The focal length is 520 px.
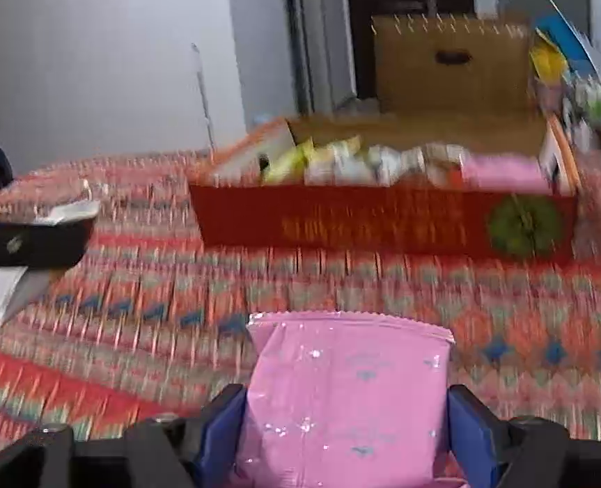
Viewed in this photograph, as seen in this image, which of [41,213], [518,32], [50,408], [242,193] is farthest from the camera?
[518,32]

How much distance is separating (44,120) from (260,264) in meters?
3.607

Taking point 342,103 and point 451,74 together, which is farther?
point 342,103

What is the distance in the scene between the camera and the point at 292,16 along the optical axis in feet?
11.517

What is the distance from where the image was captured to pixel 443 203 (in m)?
0.366

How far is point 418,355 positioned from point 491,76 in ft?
3.738

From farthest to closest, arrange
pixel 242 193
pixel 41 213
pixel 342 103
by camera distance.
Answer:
pixel 342 103, pixel 41 213, pixel 242 193

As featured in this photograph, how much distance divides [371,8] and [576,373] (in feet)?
15.360

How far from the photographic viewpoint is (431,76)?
1.160 m

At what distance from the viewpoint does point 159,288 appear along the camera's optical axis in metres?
0.411

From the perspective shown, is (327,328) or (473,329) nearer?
(327,328)

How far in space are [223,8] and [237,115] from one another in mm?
622

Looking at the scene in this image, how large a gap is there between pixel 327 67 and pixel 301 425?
14.218ft

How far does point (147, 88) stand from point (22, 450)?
126.12 inches

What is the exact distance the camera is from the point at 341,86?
4.505m

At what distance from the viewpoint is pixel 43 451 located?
77mm

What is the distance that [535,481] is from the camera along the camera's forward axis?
0.067m

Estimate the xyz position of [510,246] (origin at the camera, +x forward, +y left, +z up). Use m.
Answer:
(0.363, -0.155, 0.000)

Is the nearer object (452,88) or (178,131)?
(452,88)

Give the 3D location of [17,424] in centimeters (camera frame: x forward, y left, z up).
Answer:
(27.6, 18.0, -10.9)

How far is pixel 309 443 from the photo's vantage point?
0.117m

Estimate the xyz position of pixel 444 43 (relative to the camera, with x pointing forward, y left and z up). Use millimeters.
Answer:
(1138, -334, 483)

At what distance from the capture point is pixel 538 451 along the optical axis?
2.98 inches
